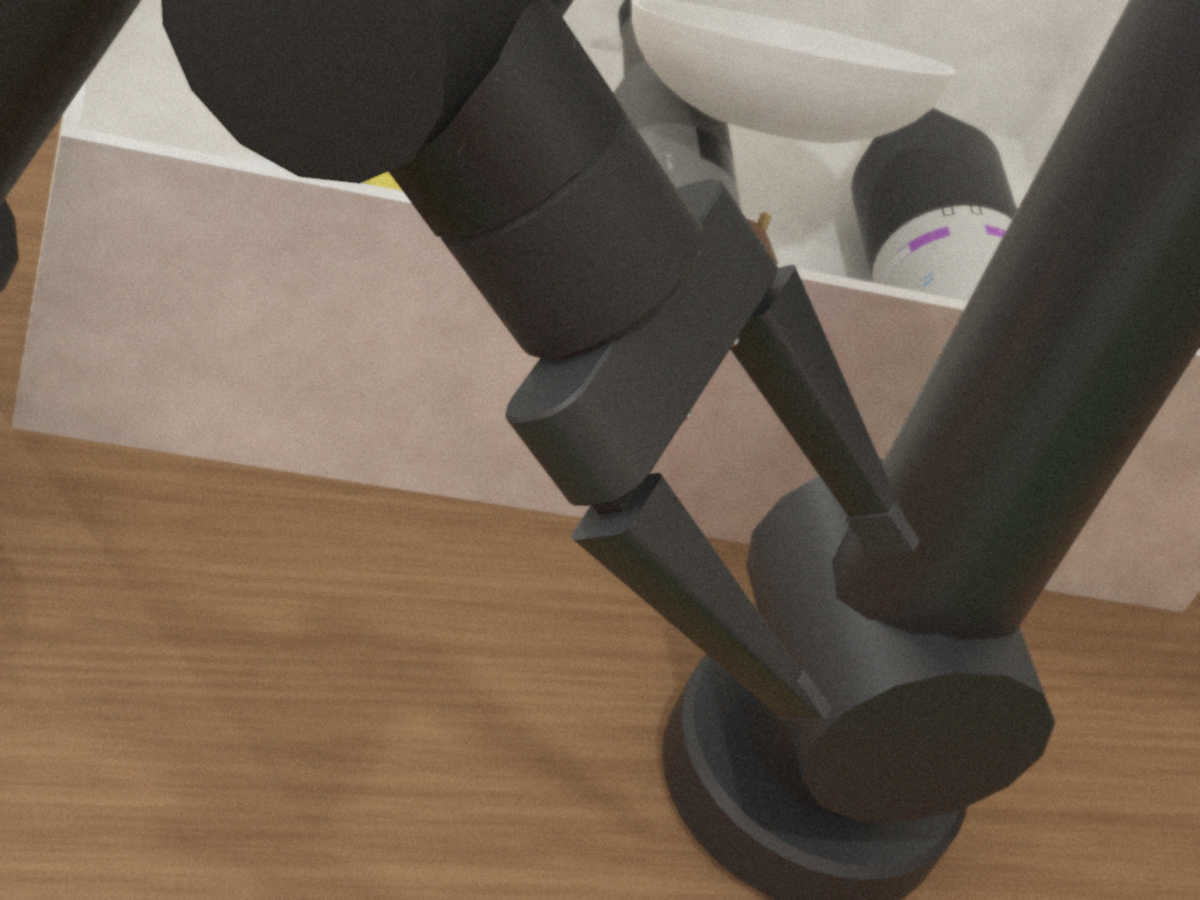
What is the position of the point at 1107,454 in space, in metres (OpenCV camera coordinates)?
(0.181, 0.002, 0.766)

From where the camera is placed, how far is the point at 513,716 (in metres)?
0.943

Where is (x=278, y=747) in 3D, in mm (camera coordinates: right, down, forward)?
(-134, 124, 894)

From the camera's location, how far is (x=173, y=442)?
0.984m

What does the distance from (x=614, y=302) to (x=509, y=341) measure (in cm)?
34.6

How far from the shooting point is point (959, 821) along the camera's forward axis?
0.935 m

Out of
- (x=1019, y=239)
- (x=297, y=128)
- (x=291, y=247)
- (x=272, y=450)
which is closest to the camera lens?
(x=297, y=128)

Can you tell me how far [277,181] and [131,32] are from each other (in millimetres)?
357

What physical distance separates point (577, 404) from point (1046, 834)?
1.568 feet

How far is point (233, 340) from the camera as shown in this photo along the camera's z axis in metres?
0.941

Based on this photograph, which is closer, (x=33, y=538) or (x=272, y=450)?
(x=33, y=538)

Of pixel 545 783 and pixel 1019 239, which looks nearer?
pixel 1019 239

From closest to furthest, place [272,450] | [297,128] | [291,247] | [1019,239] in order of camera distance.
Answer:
[297,128] < [1019,239] < [291,247] < [272,450]

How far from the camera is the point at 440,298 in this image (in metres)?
0.932

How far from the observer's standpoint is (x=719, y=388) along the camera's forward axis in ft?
3.229

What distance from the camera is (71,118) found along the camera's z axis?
2.836 feet

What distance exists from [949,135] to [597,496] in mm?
647

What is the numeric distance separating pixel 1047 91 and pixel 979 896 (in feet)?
1.987

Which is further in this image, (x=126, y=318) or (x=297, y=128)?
(x=126, y=318)

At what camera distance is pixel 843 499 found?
72.0 centimetres

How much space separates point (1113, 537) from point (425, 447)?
0.351m

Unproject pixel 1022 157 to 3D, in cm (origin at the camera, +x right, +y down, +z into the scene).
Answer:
(27.2, -18.8, 138.3)

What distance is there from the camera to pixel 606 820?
3.016 feet
